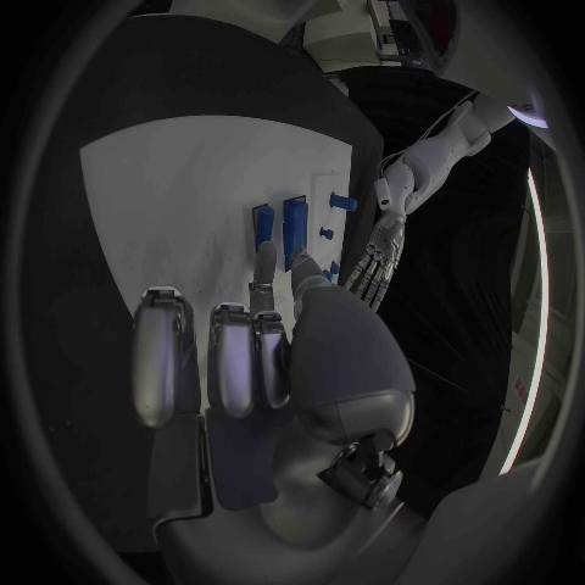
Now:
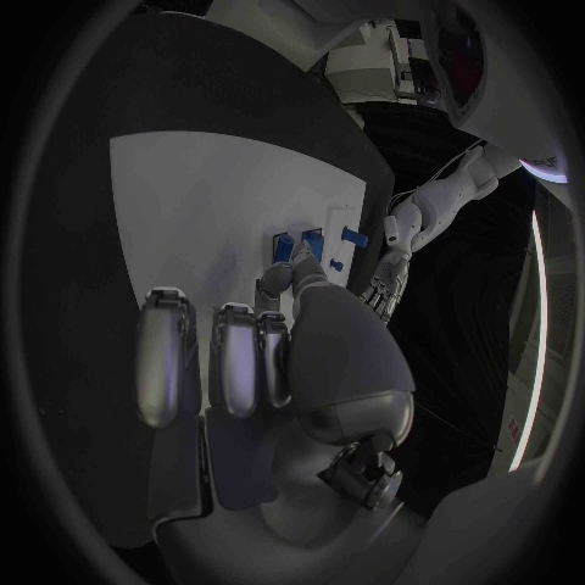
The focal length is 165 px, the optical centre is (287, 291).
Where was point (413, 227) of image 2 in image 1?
[406, 188]
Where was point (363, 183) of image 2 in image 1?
[349, 147]
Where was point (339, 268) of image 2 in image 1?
[329, 236]
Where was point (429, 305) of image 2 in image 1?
[428, 267]
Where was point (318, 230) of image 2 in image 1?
[302, 198]
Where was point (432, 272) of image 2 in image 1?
[428, 234]
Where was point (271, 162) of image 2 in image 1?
[244, 135]
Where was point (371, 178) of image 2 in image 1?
[358, 142]
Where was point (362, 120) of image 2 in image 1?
[346, 87]
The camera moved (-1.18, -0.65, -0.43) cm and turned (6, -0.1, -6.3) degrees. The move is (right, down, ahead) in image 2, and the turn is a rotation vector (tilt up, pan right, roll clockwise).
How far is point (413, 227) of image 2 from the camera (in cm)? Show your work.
Same point in image 1: (406, 188)
Lens distortion: too large to triangulate
Depth by eye: about 34.4 cm
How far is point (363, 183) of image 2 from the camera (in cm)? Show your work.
Same point in image 1: (349, 147)
Lens distortion: too large to triangulate
Depth by eye: about 31.0 cm
